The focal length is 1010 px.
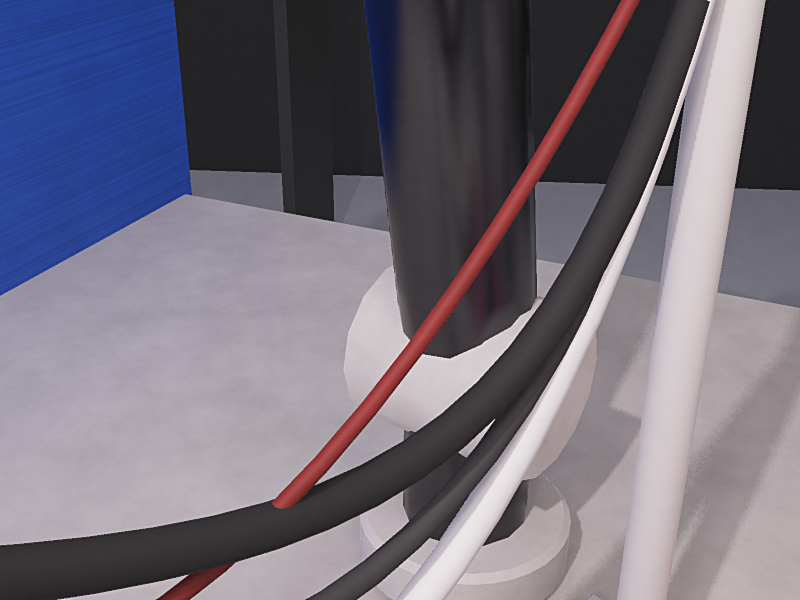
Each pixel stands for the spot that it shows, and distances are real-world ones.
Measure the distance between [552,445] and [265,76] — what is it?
2990 millimetres

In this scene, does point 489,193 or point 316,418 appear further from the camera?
point 316,418

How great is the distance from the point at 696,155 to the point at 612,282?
60 mm

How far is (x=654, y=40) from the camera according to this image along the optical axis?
320.8 centimetres

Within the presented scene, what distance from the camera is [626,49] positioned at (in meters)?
3.228

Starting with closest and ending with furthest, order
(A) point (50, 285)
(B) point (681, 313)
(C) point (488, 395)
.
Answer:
(C) point (488, 395) < (B) point (681, 313) < (A) point (50, 285)

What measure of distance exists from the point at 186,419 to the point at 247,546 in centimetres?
50.4

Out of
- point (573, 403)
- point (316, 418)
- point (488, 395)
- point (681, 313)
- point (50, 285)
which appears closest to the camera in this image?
point (488, 395)

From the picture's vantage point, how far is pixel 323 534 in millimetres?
623

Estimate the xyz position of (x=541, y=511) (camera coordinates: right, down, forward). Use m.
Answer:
(0.083, 0.124, 0.589)

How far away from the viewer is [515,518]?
0.569 metres

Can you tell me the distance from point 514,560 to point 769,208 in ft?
9.679

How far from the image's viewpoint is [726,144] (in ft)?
1.139

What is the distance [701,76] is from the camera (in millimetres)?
340

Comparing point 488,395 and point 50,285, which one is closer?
point 488,395

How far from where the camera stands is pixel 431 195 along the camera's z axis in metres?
0.454

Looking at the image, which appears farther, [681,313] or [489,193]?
[489,193]

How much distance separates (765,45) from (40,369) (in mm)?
2920

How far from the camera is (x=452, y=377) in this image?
501 millimetres

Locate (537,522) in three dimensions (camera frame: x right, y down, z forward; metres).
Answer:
(0.079, 0.128, 0.580)

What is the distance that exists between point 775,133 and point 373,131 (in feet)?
4.364

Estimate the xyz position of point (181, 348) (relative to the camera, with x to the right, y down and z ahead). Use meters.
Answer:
(-0.180, 0.040, 0.829)

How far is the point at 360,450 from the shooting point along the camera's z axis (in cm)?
70.2
